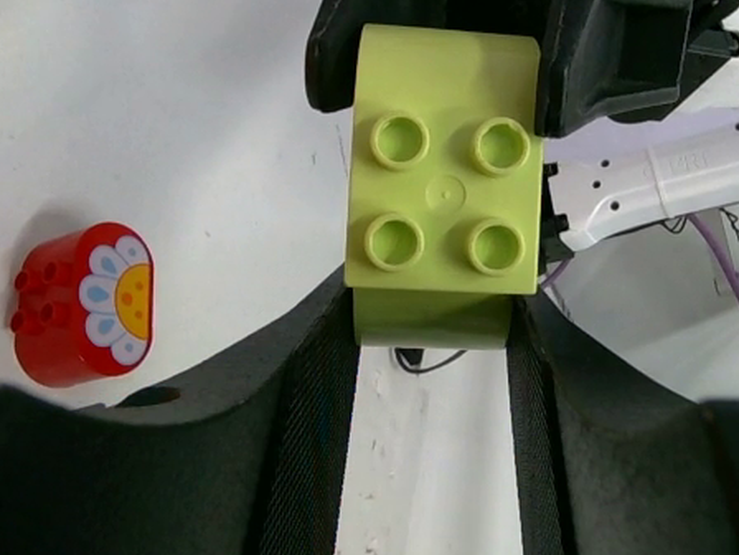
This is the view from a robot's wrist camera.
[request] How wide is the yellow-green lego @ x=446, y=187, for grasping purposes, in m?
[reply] Approximately 0.032 m.
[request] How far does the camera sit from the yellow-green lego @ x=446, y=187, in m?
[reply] Approximately 0.107 m.
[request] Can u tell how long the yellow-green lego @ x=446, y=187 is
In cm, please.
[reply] Approximately 5.1 cm.
